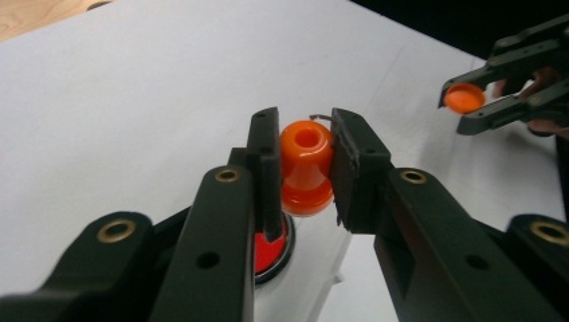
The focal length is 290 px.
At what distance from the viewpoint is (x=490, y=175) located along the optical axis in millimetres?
274

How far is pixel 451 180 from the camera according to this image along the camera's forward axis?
0.260m

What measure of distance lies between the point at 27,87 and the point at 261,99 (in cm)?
18.3

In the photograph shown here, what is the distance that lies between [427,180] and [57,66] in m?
0.296

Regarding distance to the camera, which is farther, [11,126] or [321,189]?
[11,126]

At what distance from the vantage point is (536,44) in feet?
0.740

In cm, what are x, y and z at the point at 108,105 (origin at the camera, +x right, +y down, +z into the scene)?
(-14.1, -4.5, 23.1)

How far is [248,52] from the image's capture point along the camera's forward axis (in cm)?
30.9

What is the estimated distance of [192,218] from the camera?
60 mm

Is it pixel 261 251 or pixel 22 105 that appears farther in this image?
pixel 22 105

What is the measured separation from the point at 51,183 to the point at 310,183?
7.03 inches

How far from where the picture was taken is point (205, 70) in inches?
10.97

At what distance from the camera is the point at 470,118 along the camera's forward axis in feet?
0.692

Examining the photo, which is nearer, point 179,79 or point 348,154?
point 348,154

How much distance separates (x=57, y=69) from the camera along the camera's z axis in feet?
0.793

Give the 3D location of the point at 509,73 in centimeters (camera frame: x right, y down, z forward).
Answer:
(18.2, -7.2, 23.4)

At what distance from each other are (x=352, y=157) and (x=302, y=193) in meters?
0.029

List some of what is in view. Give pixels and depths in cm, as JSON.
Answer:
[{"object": "orange bottle", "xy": [306, 164], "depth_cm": 9.9}]
